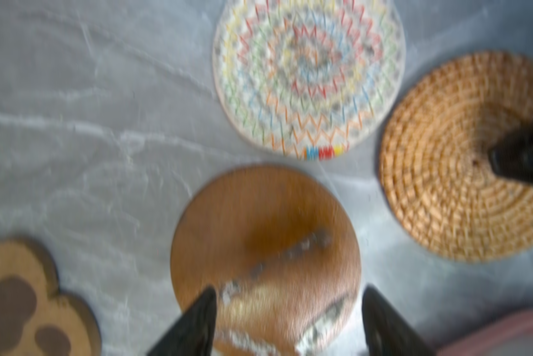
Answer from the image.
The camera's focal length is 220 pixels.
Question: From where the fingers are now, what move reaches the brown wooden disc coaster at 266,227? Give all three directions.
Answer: Left: 1.2 centimetres / up: 1.0 centimetres / forward: 3.5 centimetres

